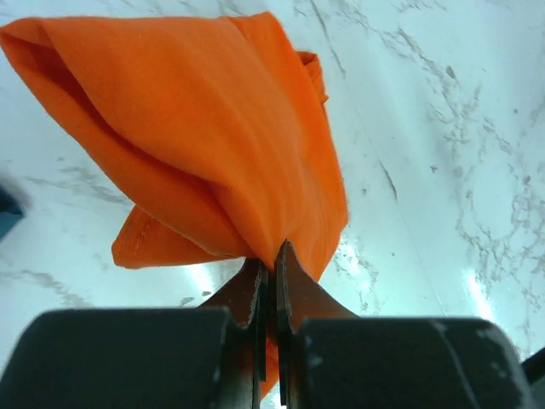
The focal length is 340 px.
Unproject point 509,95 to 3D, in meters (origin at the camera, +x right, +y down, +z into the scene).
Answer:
(0.258, -0.123, 0.367)

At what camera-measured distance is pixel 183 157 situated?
0.115m

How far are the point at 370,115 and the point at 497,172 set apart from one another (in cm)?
17.3

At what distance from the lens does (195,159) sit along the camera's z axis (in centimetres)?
11.6

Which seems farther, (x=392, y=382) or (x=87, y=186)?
(x=87, y=186)

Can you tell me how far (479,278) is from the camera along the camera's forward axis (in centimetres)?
39.9

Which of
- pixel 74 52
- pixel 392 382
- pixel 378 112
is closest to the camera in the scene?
pixel 392 382

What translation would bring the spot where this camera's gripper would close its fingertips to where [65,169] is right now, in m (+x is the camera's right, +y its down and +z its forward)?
(-0.181, -0.049, 0.136)

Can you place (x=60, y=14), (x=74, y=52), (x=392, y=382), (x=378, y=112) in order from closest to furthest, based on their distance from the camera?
(x=392, y=382), (x=74, y=52), (x=60, y=14), (x=378, y=112)

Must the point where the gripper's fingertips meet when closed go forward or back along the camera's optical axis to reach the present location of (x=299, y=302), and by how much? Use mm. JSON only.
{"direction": "back", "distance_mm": 68}

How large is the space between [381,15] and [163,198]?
12.15 inches

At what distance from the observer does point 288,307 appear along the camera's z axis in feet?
0.253

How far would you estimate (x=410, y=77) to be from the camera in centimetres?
33.9

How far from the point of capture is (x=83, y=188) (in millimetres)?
290

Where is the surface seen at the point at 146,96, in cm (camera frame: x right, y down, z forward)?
(-4.4, -3.6, 11.1)

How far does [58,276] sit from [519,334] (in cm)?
53.6

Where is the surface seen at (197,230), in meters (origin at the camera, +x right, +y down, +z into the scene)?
(-0.029, 0.009, 0.122)

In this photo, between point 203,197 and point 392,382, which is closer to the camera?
point 392,382

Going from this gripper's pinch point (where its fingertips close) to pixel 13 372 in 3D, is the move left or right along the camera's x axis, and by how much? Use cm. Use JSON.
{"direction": "left", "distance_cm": 2.3}

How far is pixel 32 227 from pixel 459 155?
16.81 inches

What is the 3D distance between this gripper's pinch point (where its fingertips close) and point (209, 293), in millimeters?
204

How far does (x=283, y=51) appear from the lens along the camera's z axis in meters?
0.247

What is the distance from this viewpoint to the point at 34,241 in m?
0.289

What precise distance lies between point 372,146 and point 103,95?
0.925ft

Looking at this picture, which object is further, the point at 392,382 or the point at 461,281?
the point at 461,281

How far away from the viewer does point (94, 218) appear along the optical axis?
29.6 centimetres

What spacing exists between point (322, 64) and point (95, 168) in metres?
0.227
